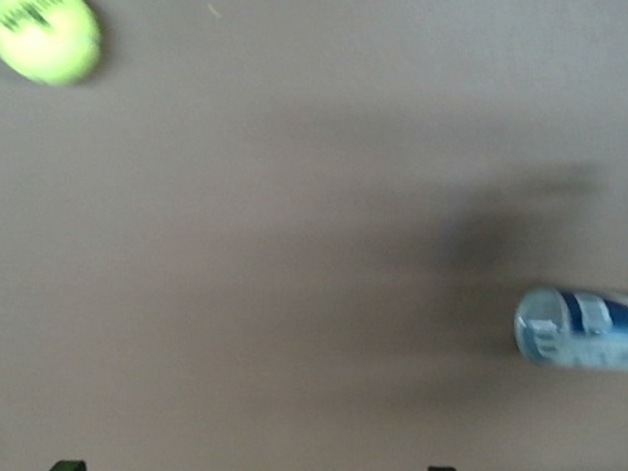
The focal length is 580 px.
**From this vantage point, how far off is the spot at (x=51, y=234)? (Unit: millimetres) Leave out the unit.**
478

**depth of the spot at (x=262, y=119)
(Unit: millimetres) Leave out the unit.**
487

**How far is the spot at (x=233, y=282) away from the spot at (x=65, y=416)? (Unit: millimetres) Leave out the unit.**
209

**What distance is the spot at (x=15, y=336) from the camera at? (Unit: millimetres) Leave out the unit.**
496

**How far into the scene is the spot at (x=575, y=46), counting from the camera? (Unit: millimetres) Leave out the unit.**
525

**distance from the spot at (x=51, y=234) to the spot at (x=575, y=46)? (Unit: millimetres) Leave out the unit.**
483

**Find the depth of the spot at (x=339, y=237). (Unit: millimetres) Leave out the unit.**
531

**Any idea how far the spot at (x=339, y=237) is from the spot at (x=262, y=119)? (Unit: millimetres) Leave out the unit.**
127

